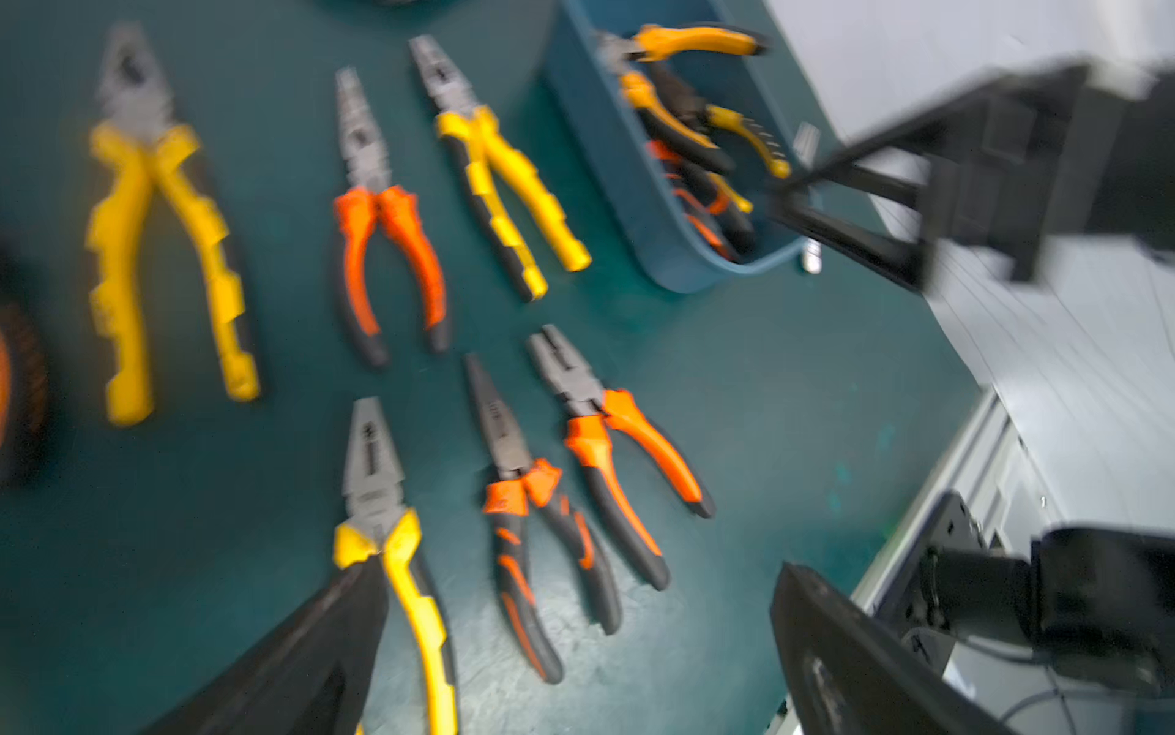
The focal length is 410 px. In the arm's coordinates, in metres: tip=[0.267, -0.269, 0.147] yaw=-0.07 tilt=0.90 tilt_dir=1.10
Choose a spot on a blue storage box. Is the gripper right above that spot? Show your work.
Blue storage box: at (675, 256)
Going straight down, the gripper lands at: (461, 545)
Offset right in the picture ~ 0.119 m
Offset up in the picture ~ 0.167 m
Picture right, in the arm's axes = (cos(yaw), sin(yaw)) = (cos(-0.07), sin(-0.07)) = (0.998, -0.070)
Picture up, in the arm's axes = (-sin(yaw), cos(yaw)) = (0.070, 0.998)
Move = offset right * picture right + offset up * picture up = 0.119 * (0.998, -0.070) + 0.167 * (0.070, 0.998) = (0.130, 0.158) m
Goal = tip + move = (0.267, -0.269) + (0.130, 0.158) = (0.397, -0.111) m
Distance to move = sqrt(0.130**2 + 0.158**2) = 0.205 m
Lined up (within 0.02 m)? 0.205 >= 0.02, so no
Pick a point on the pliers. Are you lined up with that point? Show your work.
Pliers: at (597, 407)
Going straight down, the gripper lands at: (461, 545)
Offset right in the picture ~ 0.072 m
Offset up in the picture ~ 0.071 m
Picture right, in the arm's axes = (cos(yaw), sin(yaw)) = (cos(-0.07), sin(-0.07)) = (0.998, -0.070)
Picture up, in the arm's axes = (-sin(yaw), cos(yaw)) = (0.070, 0.998)
Move = offset right * picture right + offset up * picture up = 0.072 * (0.998, -0.070) + 0.071 * (0.070, 0.998) = (0.077, 0.066) m
Goal = tip + move = (0.267, -0.269) + (0.077, 0.066) = (0.344, -0.203) m
Distance to move = sqrt(0.077**2 + 0.066**2) = 0.101 m
Lined up (within 0.02 m)? 0.101 >= 0.02, so no
